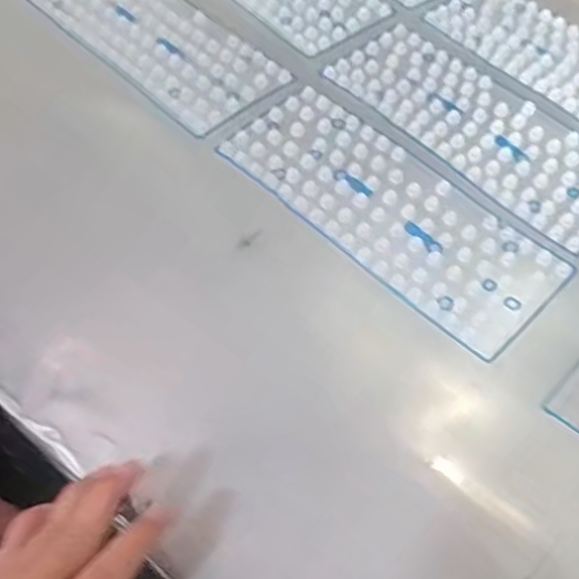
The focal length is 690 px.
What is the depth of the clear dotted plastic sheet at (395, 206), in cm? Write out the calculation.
Opposite edges: (261, 113), (533, 317)
True span ≈ 25.9 cm
Span in pixels = sqrt((533 - 261)^2 + (317 - 113)^2) = 340 px
Depth = focal length * true span / span in pixels = 690 * 25.9 / 340 = 52.6 cm
